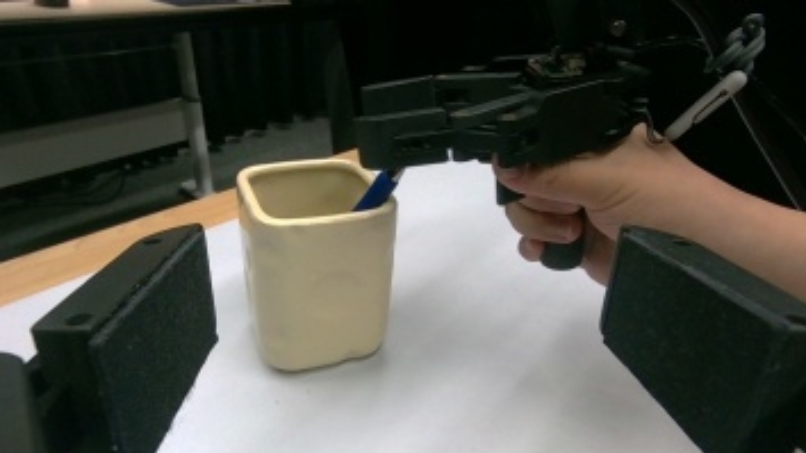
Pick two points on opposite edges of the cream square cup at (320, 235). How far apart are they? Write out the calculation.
Actual span ~ 12.8 cm
Edge pixels: (313, 159), (332, 363)
Apparent span = sqrt((332 - 313)**2 + (363 - 159)**2) = 205 px
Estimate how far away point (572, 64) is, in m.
0.234
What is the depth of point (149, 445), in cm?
7.7
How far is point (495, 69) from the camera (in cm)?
28.4
